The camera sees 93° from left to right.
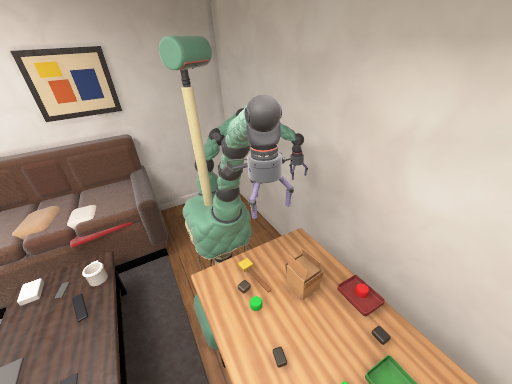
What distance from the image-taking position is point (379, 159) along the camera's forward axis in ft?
4.376

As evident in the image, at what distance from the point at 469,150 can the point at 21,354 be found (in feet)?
7.873

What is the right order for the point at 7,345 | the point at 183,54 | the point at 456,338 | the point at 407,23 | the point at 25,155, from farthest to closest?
the point at 25,155 → the point at 7,345 → the point at 456,338 → the point at 407,23 → the point at 183,54

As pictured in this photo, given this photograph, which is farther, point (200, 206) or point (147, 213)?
point (147, 213)

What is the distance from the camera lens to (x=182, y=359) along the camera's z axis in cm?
166.9

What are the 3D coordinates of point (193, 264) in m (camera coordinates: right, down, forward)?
(-0.627, 0.727, 2.436)

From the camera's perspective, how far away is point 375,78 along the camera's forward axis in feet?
3.995

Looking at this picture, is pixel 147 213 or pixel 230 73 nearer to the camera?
pixel 147 213

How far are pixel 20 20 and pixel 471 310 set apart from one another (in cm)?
366.1

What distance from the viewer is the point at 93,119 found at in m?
2.540

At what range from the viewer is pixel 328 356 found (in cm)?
87.7

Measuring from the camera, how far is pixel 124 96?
2.583 m

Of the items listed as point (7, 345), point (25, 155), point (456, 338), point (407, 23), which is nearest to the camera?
point (407, 23)

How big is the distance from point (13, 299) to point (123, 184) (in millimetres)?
1319

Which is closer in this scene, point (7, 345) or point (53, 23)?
point (7, 345)

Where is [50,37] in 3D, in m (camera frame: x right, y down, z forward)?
(-1.806, -1.358, 2.134)

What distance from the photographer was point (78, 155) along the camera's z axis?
2429mm

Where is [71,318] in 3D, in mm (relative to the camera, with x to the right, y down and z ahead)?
(-1133, 777, 1492)

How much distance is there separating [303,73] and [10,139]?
2740 millimetres

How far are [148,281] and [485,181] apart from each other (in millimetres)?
2458

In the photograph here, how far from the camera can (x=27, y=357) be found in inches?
51.62

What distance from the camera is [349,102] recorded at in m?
1.398

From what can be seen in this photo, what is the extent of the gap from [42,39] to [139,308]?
2466 millimetres
